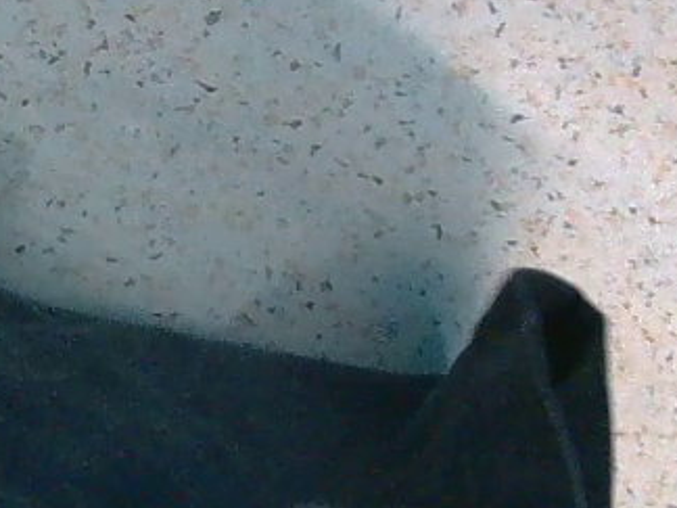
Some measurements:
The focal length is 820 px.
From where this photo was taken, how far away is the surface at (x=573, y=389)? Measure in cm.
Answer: 17.0 centimeters.
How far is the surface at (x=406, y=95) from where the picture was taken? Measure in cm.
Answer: 22.1 centimeters.
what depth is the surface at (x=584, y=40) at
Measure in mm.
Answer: 245 millimeters.
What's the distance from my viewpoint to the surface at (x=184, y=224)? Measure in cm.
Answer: 19.7 centimeters.
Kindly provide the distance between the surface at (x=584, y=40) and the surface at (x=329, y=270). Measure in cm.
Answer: 10.3 centimeters.
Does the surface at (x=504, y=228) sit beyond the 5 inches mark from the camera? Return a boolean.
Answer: True
